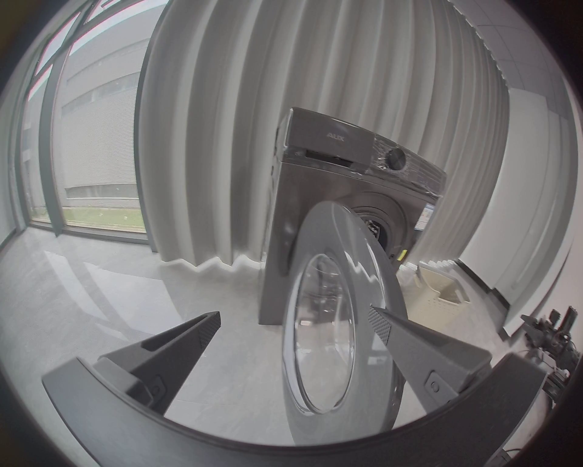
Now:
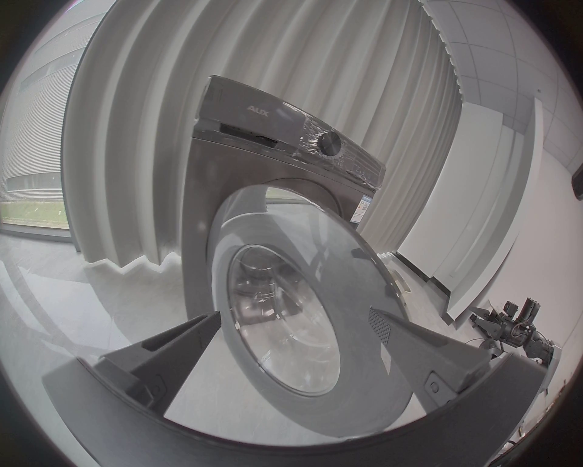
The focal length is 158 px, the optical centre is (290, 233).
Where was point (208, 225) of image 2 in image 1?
[293, 234]
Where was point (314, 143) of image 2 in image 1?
[383, 160]
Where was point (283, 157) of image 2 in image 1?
[358, 174]
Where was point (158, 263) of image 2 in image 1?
[230, 263]
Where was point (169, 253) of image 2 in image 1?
[240, 255]
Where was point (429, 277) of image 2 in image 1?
[490, 288]
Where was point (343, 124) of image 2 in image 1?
[399, 130]
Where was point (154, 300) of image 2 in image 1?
[226, 296]
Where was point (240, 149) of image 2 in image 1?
[322, 170]
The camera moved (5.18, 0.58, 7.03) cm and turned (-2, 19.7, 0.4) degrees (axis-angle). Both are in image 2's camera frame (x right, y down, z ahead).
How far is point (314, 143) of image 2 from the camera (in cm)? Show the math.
In image 1: (383, 160)
Lens distortion: too large to triangulate
Depth by eye ≈ 33.3 cm
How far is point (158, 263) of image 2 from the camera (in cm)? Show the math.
In image 1: (230, 263)
Lens distortion: too large to triangulate
Depth by eye ≈ 71.4 cm
